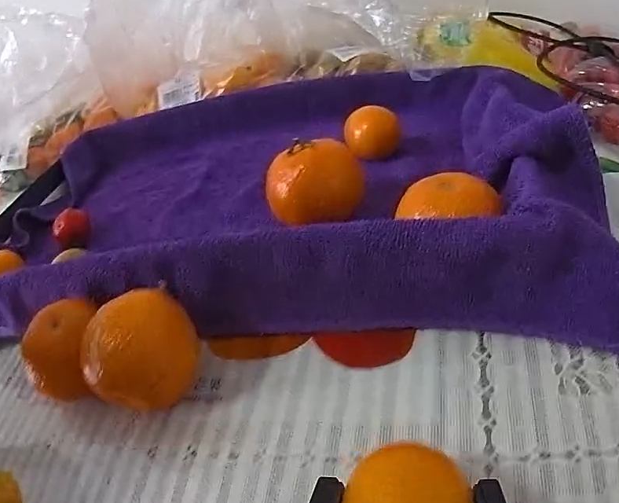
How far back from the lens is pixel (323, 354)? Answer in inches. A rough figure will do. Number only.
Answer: 7
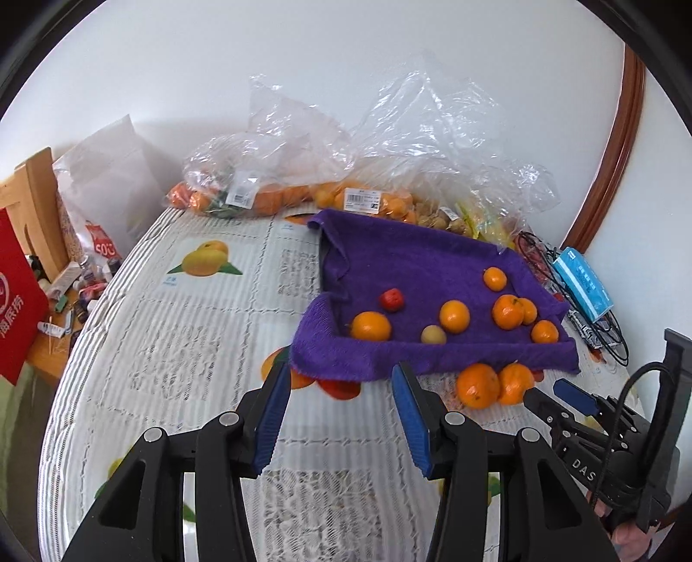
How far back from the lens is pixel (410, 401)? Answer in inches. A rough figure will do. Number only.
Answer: 3
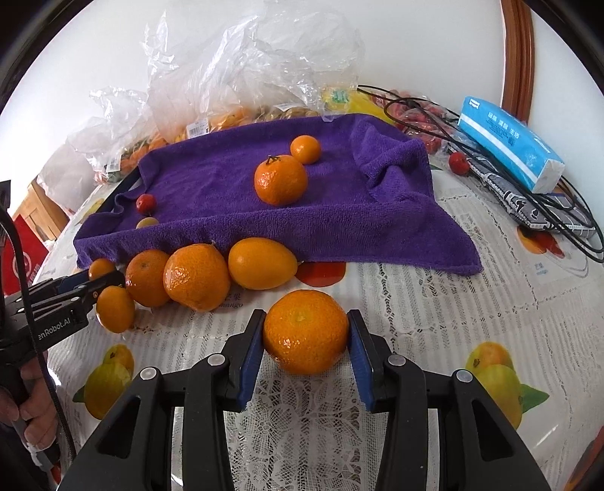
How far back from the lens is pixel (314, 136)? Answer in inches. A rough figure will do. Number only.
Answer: 11
